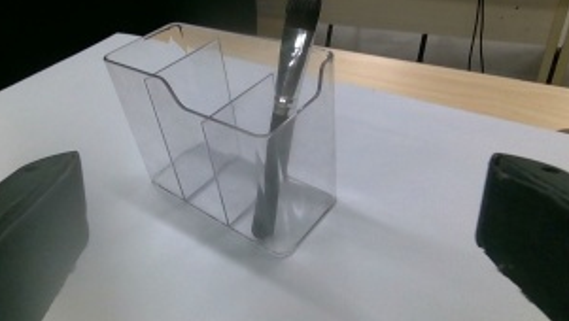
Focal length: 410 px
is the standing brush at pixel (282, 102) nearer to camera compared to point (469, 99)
yes
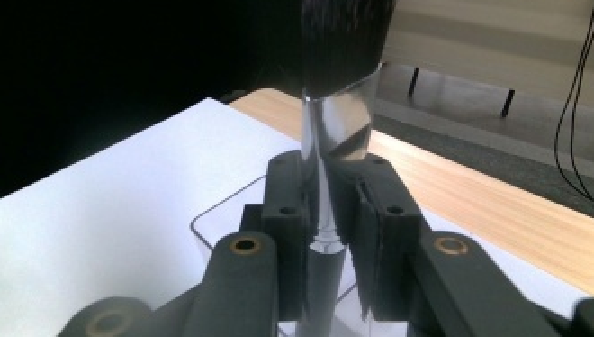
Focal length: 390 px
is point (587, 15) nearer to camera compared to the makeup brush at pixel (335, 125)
no
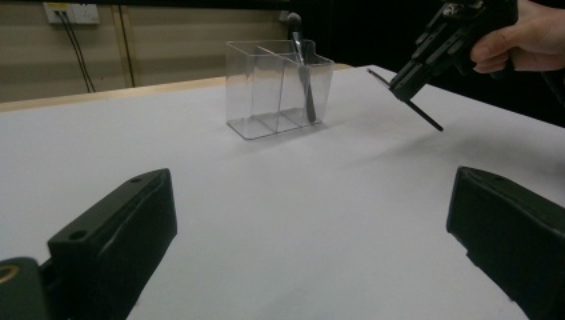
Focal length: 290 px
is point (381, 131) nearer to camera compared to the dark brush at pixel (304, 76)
no
